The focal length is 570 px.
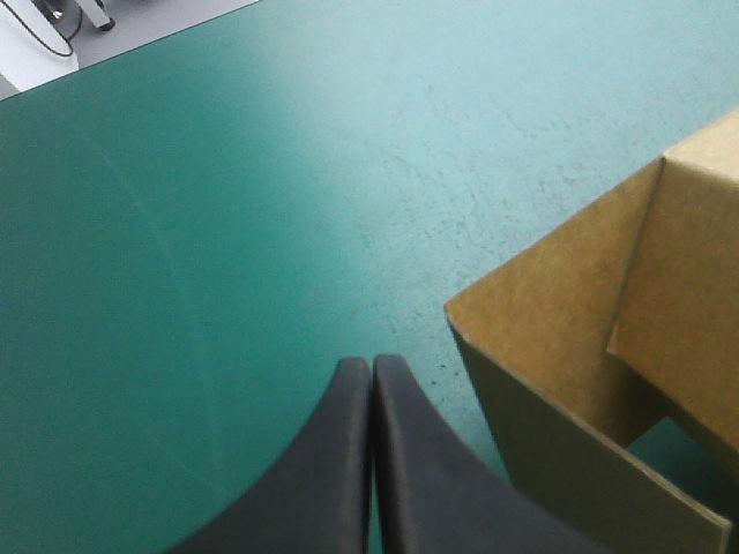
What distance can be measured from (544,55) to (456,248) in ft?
0.670

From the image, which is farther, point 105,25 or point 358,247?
point 105,25

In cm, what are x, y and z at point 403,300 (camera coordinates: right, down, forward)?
(2.9, 4.0, 43.3)

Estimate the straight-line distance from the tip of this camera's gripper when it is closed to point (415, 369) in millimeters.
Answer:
296

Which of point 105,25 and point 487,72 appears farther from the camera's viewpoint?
point 105,25

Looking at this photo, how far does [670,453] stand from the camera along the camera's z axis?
14.11 inches

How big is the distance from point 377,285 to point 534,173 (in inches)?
6.15

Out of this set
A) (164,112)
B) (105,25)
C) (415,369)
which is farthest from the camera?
(105,25)

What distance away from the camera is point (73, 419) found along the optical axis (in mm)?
440

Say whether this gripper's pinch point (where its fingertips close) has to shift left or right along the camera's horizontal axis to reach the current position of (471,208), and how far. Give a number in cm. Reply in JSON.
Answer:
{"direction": "right", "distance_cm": 8.4}

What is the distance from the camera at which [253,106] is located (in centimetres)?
54.6

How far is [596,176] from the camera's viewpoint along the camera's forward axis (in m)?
0.450

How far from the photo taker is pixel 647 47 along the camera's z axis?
19.49 inches

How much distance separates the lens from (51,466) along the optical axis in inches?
16.79

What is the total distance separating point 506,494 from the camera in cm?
7.0

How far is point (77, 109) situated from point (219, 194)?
202 mm

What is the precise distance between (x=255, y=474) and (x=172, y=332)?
13.3 cm

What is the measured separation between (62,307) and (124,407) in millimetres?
112

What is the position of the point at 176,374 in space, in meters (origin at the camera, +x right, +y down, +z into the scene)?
(-0.145, 0.097, 0.440)

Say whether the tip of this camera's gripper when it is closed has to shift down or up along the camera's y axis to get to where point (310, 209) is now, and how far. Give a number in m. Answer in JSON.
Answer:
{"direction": "up", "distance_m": 0.065}

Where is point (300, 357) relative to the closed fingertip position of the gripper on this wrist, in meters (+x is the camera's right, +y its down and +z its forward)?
(-0.050, 0.050, 0.308)

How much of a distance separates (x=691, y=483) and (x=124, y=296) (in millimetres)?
432

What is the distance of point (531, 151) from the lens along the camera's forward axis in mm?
471

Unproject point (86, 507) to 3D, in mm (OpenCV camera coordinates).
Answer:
(-197, 184, 409)

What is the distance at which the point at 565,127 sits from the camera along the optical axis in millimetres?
475

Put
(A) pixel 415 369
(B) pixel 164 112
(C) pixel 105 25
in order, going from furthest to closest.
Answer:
(C) pixel 105 25 → (B) pixel 164 112 → (A) pixel 415 369

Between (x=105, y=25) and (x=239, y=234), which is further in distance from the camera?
(x=105, y=25)
